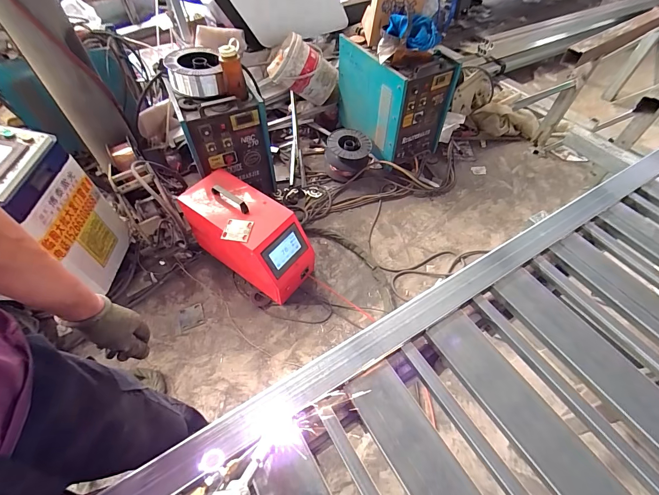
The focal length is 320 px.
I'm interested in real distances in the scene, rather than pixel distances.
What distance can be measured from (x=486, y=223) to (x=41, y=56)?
2.186 m

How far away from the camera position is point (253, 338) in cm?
141.2

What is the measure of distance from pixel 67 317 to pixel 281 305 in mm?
1033

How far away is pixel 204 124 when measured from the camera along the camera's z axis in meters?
1.395

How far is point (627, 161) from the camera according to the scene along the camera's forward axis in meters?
0.838

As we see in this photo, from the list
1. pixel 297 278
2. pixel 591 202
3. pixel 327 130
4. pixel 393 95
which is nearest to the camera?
pixel 591 202

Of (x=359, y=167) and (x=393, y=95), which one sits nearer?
(x=393, y=95)

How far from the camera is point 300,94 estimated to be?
7.036ft

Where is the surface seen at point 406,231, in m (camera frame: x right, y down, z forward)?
(0.427, -0.088, 1.796)

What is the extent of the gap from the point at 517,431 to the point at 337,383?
10.08 inches

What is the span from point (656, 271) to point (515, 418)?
0.444 metres

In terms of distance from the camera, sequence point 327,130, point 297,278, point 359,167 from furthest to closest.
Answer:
point 327,130, point 359,167, point 297,278

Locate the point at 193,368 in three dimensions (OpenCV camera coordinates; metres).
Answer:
(-0.559, 0.495, 1.327)

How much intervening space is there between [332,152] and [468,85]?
41.01 inches

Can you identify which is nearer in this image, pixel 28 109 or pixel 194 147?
pixel 194 147

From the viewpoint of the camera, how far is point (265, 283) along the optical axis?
140.4 cm

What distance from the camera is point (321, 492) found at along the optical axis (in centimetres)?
40.4

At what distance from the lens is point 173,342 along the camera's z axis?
4.544 ft

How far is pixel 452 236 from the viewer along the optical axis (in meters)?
1.751

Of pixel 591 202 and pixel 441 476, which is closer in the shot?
pixel 441 476

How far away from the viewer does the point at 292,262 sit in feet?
4.584

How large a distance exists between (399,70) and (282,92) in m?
0.889

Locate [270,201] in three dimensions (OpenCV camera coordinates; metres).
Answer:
(-0.260, -0.204, 1.422)
